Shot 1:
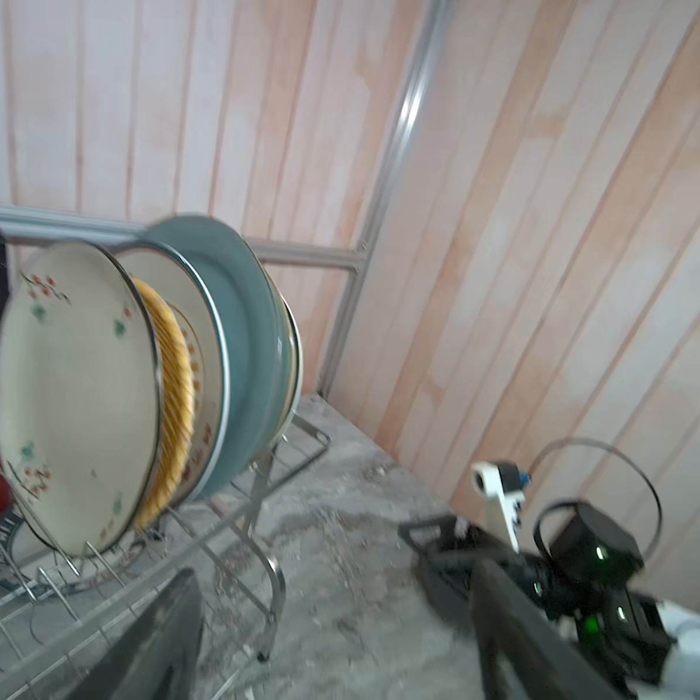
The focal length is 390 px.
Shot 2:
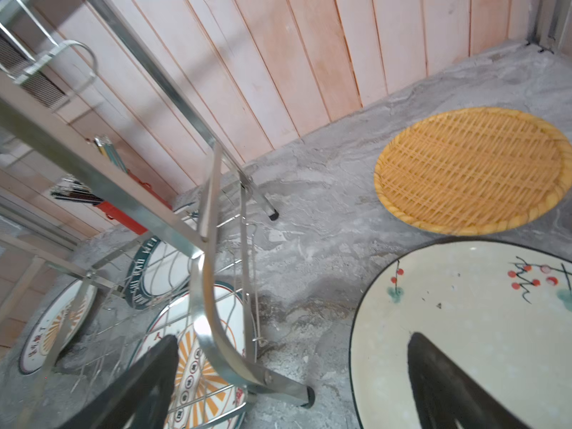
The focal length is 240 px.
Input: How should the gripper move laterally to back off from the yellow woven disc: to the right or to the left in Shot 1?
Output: right
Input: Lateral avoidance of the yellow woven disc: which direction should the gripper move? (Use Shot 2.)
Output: left
